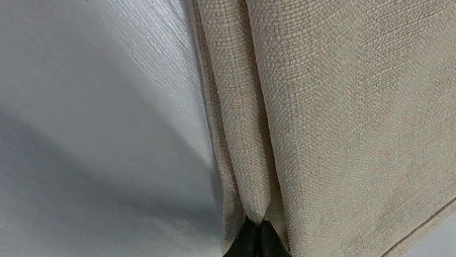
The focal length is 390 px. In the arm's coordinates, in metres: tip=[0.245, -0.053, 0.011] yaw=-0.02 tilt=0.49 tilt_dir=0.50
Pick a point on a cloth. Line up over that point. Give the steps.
Cloth: at (256, 210)
Where the gripper would land: (259, 227)
Offset right in the image ≈ -0.003 m
Offset up in the image ≈ 0.014 m
Image right, in the arm's axes = (cos(yaw), sin(yaw)) = (cos(-0.02), sin(-0.02)) = (1.000, -0.020)
Image up, in the arm's axes = (-sin(yaw), cos(yaw)) = (0.020, 1.000)
Move = offset right × image right + offset up × image up = -0.003 × (1.000, -0.020) + 0.014 × (0.020, 1.000) = (-0.003, 0.014) m
Target = tip + move = (0.245, -0.053) + (-0.003, 0.014) = (0.242, -0.039) m
Distance to move = √((-0.003)² + 0.014²) = 0.014 m
Already lined up (within 0.02 m)? 0.014 < 0.02, so yes
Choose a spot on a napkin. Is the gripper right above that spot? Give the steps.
Napkin: at (395, 91)
Where the gripper would land: (259, 227)
Offset right in the image ≈ 0.048 m
Offset up in the image ≈ 0.049 m
Image right, in the arm's axes = (cos(yaw), sin(yaw)) = (cos(-0.02), sin(-0.02)) = (1.000, -0.020)
Image up, in the arm's axes = (-sin(yaw), cos(yaw)) = (0.020, 1.000)
Move = offset right × image right + offset up × image up = 0.048 × (1.000, -0.020) + 0.049 × (0.020, 1.000) = (0.049, 0.048) m
Target = tip + move = (0.245, -0.053) + (0.049, 0.048) = (0.294, -0.005) m
Distance to move = √(0.049² + 0.048²) = 0.069 m
Lined up (within 0.02 m)? 0.069 ≥ 0.02, so no
